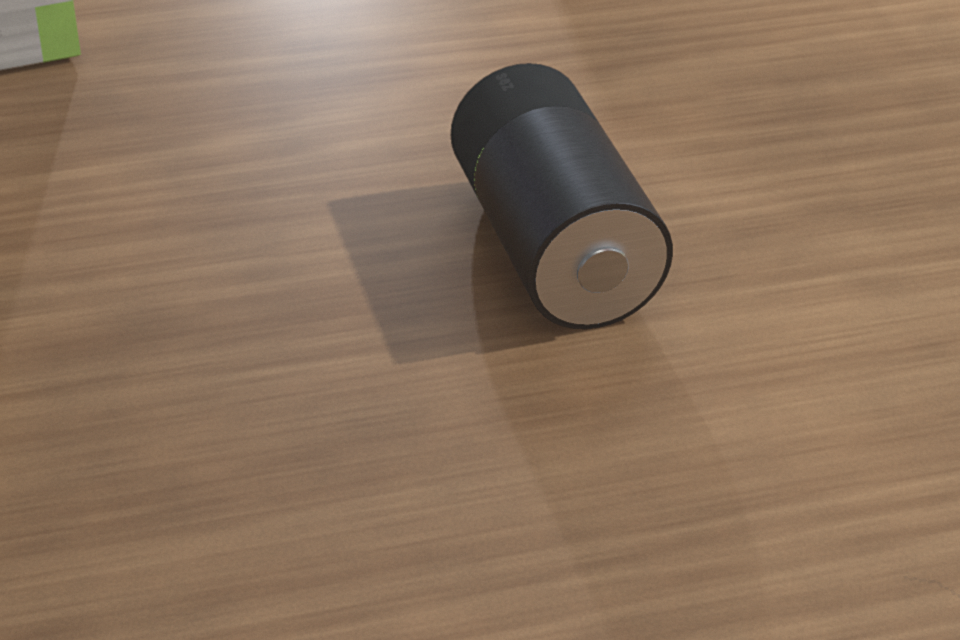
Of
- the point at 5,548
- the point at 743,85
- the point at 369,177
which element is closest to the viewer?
the point at 5,548

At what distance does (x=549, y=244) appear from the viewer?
41.4cm

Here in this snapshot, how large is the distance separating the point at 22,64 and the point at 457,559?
216 millimetres

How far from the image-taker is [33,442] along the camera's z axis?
0.402 metres

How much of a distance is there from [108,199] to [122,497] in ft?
0.350

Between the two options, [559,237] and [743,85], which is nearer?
[559,237]

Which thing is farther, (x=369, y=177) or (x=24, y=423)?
(x=369, y=177)

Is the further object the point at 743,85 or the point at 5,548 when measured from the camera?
the point at 743,85

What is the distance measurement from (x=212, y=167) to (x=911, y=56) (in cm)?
18.9

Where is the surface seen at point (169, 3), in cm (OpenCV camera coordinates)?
(-8.7, -8.8, 54.9)

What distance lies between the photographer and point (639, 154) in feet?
1.600

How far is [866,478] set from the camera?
1.290ft

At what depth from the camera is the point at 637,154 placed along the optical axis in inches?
19.20

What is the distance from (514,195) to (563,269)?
0.069ft

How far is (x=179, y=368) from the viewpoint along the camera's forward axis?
1.381 ft

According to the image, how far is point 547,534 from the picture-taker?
0.381 meters

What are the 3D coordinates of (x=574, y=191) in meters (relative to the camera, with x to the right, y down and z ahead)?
(0.020, -0.027, 0.417)

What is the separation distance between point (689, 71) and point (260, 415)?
0.566 feet

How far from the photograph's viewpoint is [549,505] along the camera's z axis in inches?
15.24

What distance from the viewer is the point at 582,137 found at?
1.423 feet

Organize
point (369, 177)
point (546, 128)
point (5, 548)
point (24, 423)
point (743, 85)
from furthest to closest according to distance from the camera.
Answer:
point (743, 85) > point (369, 177) > point (546, 128) > point (24, 423) > point (5, 548)

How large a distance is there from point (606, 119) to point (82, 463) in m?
0.173

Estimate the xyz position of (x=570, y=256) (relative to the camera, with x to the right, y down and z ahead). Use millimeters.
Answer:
(19, -13, 417)
